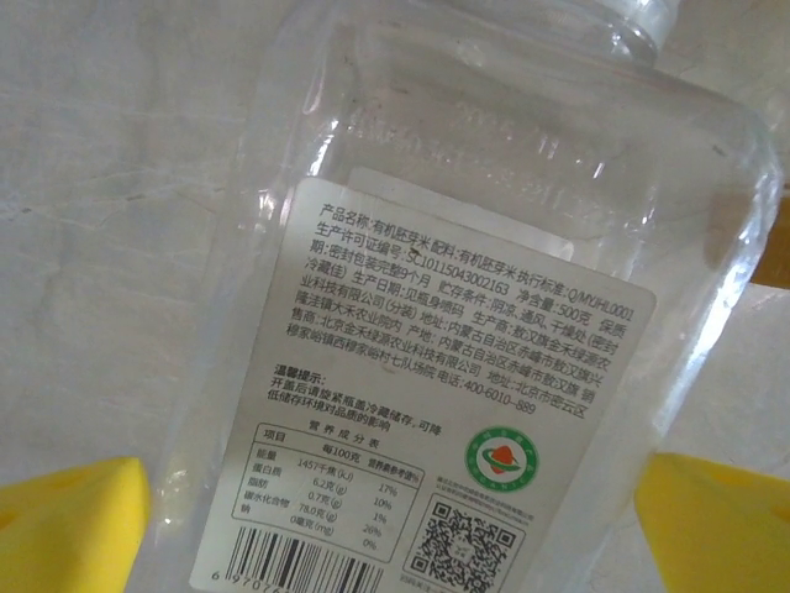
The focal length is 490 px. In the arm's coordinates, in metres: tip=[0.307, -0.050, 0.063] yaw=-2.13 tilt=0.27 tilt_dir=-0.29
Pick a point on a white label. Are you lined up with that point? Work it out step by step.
White label: pixel (336, 493)
Going straight down, the gripper lands at: (392, 481)
Error right in the image ≈ -0.010 m
Error up in the image ≈ -0.001 m
Image right, in the arm's axes = (cos(yaw), sin(yaw)) = (cos(-2.13), sin(-2.13)) = (-0.531, -0.848)
Image up, in the arm's axes = (-sin(yaw), cos(yaw)) = (0.848, -0.531)
Move = error right · image right + error up · image up = -0.010 · (-0.531, -0.848) + (-0.001) · (0.848, -0.531) = (0.004, 0.009) m
Target = tip + move = (0.307, -0.050) + (0.004, 0.009) = (0.311, -0.041) m
Length of the move = √(0.004² + 0.009²) = 0.010 m
Lined up (within 0.02 m)? 0.010 < 0.02, so yes
